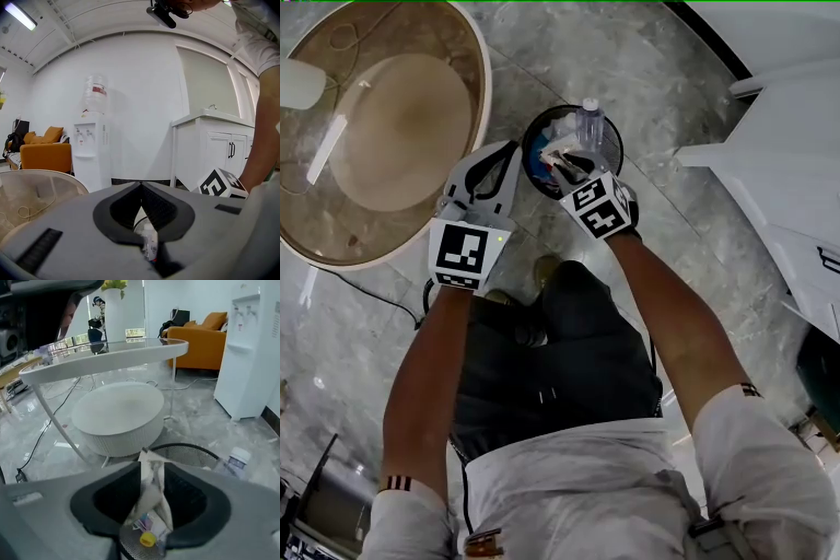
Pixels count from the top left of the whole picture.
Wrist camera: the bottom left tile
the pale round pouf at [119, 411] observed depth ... 48.1 centimetres
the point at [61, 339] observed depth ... 11.4 centimetres
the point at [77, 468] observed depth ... 51.4 centimetres
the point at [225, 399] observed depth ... 66.5 centimetres
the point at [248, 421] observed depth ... 58.1 centimetres
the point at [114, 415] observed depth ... 47.1 centimetres
